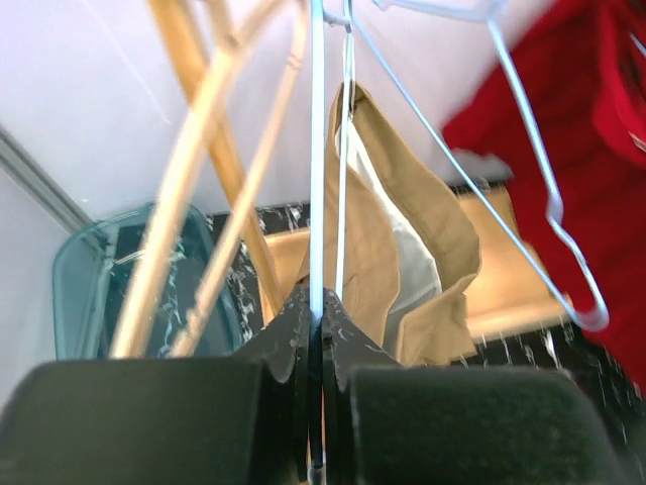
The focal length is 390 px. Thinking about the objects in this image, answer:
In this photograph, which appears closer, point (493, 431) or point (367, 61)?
point (493, 431)

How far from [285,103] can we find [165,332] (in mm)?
451

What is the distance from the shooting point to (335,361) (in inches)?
3.13

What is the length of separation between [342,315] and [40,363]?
66.4 cm

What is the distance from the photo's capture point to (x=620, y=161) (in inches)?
19.31

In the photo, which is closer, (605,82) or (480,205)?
(605,82)

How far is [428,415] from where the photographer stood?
3.2 centimetres

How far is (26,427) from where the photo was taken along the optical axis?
0.101 ft

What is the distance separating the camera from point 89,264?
701 mm

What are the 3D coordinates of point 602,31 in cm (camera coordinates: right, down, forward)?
(28.3, -21.9, 39.7)

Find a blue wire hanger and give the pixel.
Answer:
(316, 152)

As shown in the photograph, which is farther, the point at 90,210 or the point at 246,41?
the point at 90,210

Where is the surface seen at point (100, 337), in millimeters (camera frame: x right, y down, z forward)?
(-373, 152, 649)

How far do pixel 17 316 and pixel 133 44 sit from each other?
41.2cm

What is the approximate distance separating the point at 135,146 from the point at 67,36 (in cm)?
17.4

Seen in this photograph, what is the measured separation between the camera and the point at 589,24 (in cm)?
46.5

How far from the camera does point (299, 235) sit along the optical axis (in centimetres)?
68.0

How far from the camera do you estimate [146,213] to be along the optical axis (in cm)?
73.5
